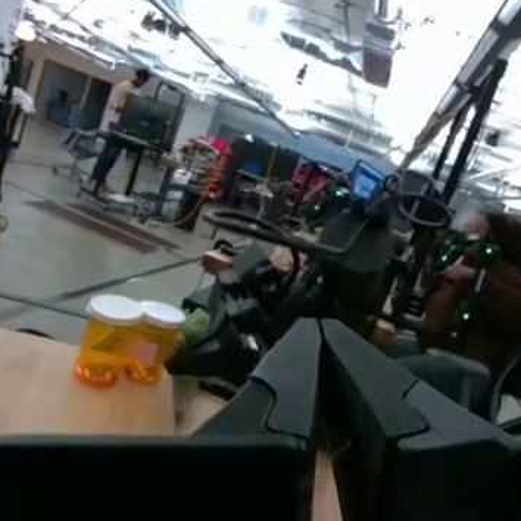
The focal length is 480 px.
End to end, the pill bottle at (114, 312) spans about 80 mm.
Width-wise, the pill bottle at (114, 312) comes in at 38 mm.
